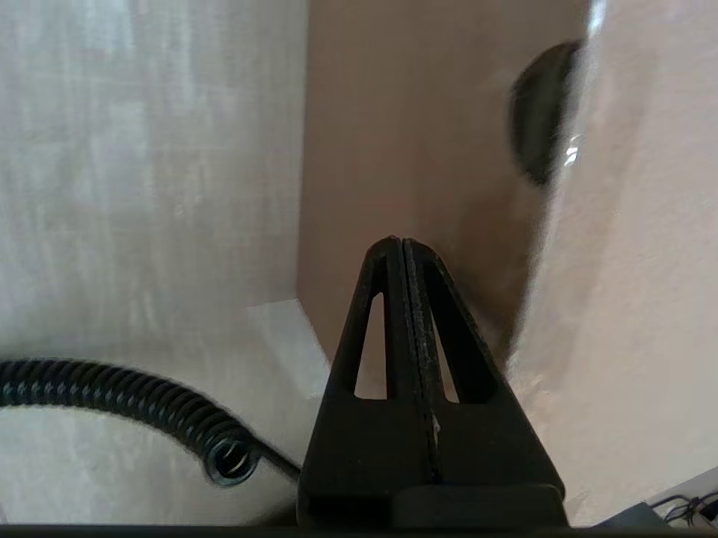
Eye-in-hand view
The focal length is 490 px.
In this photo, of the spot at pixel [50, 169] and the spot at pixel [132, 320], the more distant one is the spot at pixel [132, 320].
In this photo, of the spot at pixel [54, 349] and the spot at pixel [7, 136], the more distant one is the spot at pixel [54, 349].
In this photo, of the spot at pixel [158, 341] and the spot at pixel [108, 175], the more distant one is the spot at pixel [158, 341].
